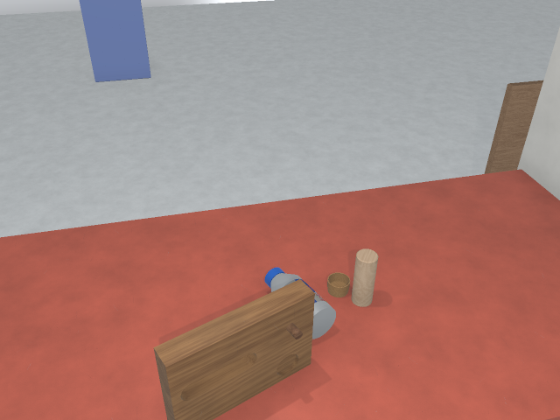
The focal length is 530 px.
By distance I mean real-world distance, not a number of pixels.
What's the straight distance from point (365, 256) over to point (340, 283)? Roughly 9 centimeters
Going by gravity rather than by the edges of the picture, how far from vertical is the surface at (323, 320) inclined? Roughly 0°
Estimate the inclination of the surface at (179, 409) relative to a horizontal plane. Roughly 90°
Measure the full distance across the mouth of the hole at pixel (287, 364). Roughly 3 centimeters
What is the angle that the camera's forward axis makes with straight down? Roughly 55°
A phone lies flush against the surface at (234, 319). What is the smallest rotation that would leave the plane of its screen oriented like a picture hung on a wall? Roughly 90°
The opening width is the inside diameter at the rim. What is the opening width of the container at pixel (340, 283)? Roughly 3 centimeters
